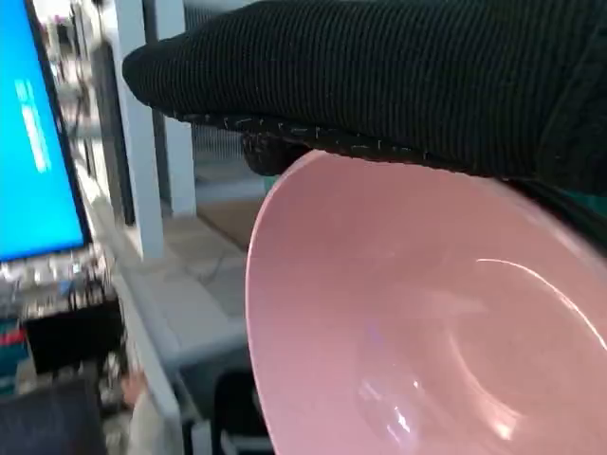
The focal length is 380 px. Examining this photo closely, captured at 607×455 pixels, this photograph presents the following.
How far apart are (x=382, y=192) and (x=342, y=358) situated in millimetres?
86

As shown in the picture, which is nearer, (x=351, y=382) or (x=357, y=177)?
(x=357, y=177)

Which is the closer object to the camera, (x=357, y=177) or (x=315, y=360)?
(x=357, y=177)

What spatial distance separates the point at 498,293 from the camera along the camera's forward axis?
14.0 centimetres

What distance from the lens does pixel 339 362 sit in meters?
0.17

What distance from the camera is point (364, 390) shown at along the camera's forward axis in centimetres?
17.6

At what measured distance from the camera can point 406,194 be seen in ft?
0.42

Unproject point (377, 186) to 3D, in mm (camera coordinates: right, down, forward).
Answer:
(25, -13, 129)

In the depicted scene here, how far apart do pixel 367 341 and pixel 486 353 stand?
0.05 metres

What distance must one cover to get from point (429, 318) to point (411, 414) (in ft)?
0.15

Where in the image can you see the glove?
(399,84)

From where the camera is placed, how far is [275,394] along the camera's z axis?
0.564 ft

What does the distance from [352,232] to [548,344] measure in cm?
7.8

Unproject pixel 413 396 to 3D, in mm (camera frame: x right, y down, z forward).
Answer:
(51, 78, 175)

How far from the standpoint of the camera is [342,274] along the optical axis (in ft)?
0.54

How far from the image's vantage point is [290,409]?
171 mm

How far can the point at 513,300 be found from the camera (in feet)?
0.45
